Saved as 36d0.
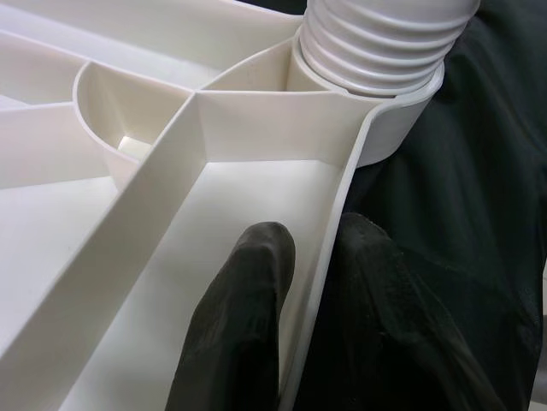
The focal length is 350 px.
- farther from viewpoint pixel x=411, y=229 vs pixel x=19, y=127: Pixel x=411, y=229
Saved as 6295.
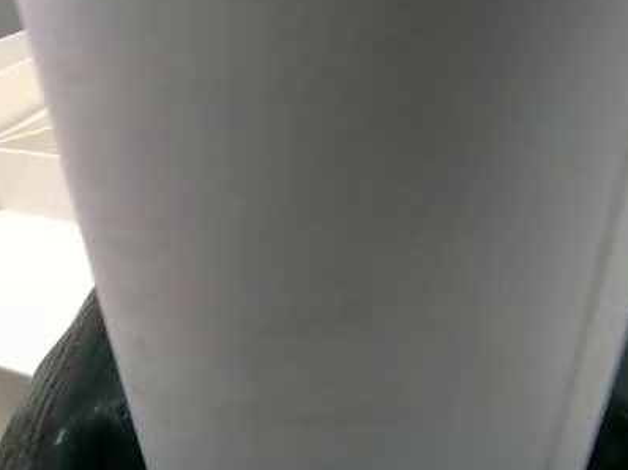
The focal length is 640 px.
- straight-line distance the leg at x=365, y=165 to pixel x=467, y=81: 0.01 m
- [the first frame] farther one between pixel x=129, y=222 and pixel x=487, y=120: Pixel x=487, y=120
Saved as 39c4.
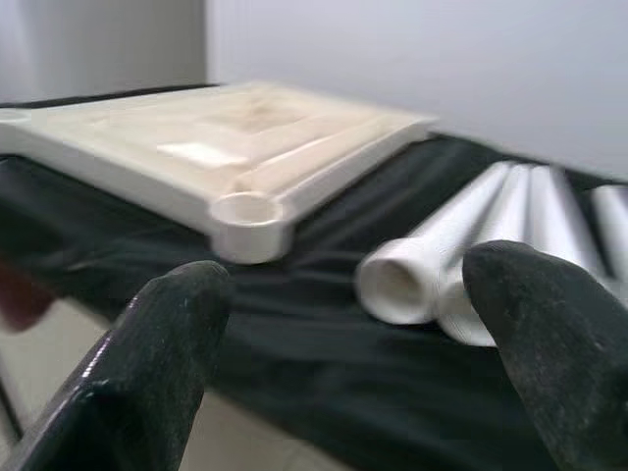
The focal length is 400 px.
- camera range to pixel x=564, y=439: 0.07 m
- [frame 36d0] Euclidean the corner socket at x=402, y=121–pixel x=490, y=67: 0.12 m
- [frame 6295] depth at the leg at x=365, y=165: 0.05 m
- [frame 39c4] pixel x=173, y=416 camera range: 0.07 m
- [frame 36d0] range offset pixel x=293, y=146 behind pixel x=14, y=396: 0.07 m
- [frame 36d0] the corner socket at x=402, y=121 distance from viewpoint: 0.14 m
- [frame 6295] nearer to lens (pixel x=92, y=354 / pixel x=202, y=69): Pixel x=202, y=69
